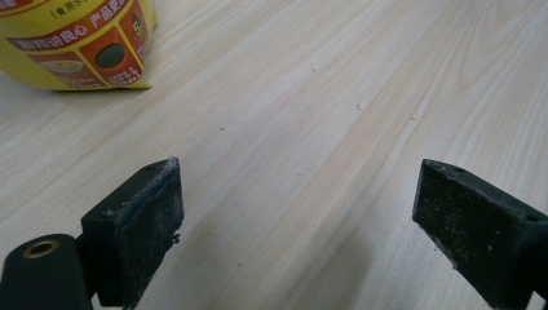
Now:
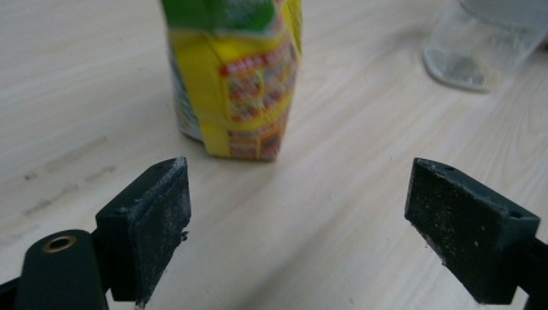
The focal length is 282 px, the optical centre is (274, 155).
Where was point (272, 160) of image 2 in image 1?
[143, 87]
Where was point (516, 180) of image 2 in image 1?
[476, 80]
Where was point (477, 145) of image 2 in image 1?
[430, 41]
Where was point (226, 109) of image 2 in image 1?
out of view
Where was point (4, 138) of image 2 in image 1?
out of view
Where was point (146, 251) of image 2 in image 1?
on the gripper
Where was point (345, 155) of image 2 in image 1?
[250, 71]
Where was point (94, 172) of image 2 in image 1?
out of view
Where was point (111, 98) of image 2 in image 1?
out of view
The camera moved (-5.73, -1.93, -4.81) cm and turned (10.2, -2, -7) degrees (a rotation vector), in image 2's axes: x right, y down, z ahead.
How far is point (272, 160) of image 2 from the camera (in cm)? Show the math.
In image 1: (143, 87)
Lens distortion: small
With the camera's turn undone = (143, 87) rotated by (-10.2, 2, 7) degrees = (164, 125)
Shift in x = 164 − 272 = -108 px
Pixels from centre = 164 − 274 = -110 px
Depth = (focal length × move right − pixels from centre × move ahead) ÷ shift = (282 × (-5.73) − (-110) × (-4.81)) ÷ (-108) = (-1615.86 − 529.1) ÷ (-108) = -2144.96 ÷ (-108) = 19.9 cm
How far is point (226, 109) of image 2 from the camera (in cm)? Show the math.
In image 1: out of view, so can't triangulate
Depth by eye ≈ 13.7 cm
